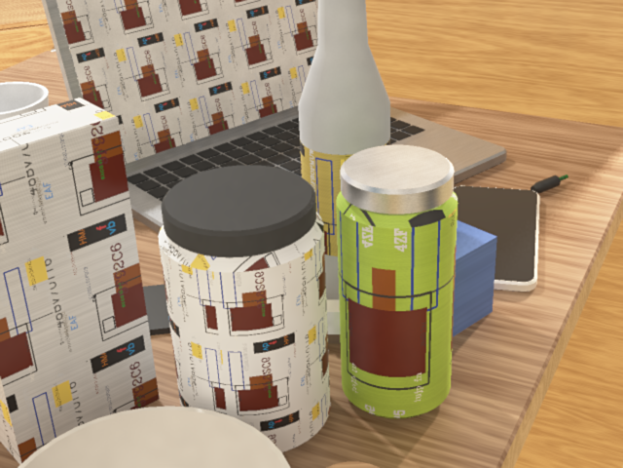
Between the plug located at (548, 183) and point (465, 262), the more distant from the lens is the plug located at (548, 183).
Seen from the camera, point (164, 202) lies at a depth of 19 inches.
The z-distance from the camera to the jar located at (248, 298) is 18 inches.
